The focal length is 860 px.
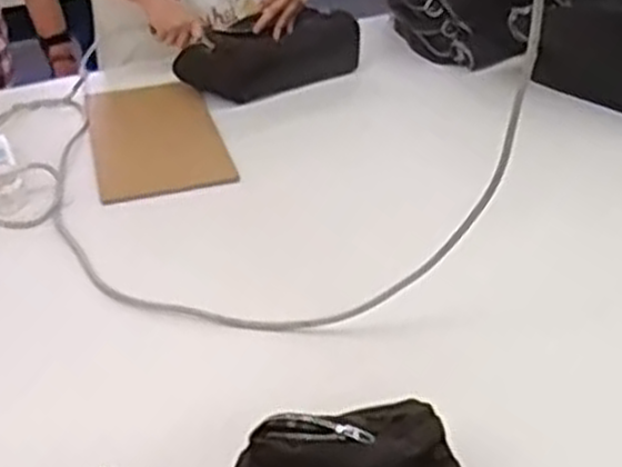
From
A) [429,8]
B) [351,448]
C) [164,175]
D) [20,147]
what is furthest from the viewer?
[429,8]

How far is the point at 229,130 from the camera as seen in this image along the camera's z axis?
135.6 cm

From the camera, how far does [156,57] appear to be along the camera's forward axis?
1616 millimetres

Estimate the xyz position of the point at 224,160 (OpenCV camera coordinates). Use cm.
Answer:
(-12.2, -10.3, 121.3)

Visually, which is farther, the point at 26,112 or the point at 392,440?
the point at 26,112

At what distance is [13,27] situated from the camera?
7.503 ft

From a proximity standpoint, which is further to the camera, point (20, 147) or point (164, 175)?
point (20, 147)

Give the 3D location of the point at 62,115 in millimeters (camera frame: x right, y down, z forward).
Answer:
(-415, -198, 1423)

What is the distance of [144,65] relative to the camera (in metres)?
1.61

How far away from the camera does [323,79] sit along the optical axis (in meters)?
1.48

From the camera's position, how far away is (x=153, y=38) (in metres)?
1.63

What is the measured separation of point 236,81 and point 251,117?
9.1 cm

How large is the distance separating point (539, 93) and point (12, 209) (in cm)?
78.7

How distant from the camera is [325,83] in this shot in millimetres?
1456

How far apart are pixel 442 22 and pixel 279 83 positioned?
0.32 metres

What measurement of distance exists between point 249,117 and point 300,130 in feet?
0.49

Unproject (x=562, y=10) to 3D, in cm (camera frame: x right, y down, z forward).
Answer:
(42.7, -37.9, 149.0)

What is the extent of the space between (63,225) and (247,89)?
452 mm

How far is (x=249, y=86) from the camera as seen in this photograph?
1.43 metres

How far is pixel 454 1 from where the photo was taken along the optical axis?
1531 mm

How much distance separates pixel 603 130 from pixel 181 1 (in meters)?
0.83

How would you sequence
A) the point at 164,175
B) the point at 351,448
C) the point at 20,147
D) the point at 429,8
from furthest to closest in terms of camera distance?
the point at 429,8, the point at 20,147, the point at 164,175, the point at 351,448

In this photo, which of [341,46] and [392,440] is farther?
[341,46]
